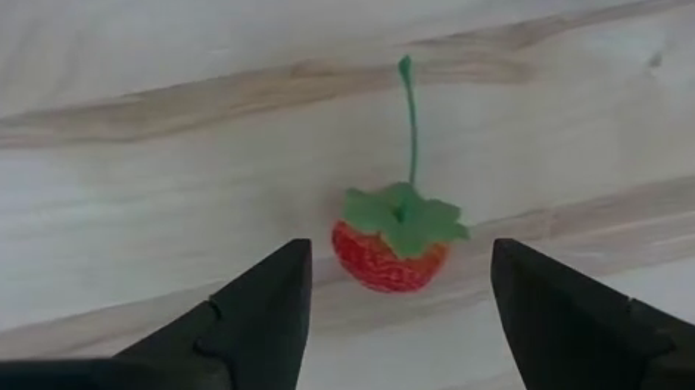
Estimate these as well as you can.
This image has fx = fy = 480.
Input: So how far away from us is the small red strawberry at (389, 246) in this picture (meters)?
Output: It's roughly 0.105 m from the lens.
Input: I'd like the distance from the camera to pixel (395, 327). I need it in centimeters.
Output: It's about 12.5 cm away.
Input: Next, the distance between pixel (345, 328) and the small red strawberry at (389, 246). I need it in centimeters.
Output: My estimate is 3.1 cm.
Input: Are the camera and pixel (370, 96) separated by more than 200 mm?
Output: no
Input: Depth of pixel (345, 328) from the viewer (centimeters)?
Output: I'd estimate 12.4 cm.
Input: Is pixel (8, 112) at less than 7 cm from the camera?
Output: no
